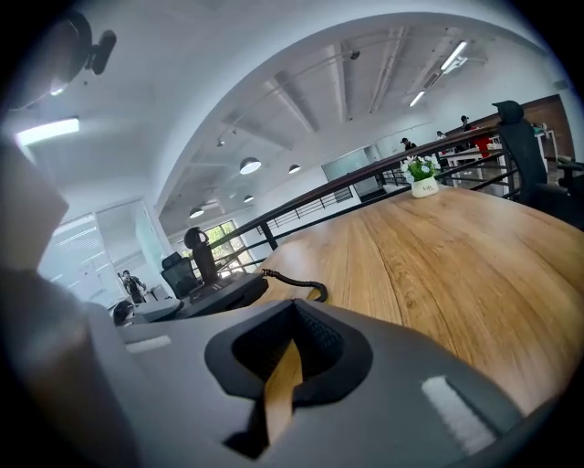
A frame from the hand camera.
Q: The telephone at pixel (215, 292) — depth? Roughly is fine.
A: The telephone at pixel (215, 292) sits about 219 mm away.
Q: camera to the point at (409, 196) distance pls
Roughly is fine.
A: Roughly 578 mm.
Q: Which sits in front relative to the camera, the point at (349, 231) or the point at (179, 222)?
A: the point at (349, 231)
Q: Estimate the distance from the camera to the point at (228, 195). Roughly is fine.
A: Approximately 5926 mm.
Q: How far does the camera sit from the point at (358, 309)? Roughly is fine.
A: It's about 213 mm away.
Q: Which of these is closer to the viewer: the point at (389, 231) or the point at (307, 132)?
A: I'd say the point at (389, 231).
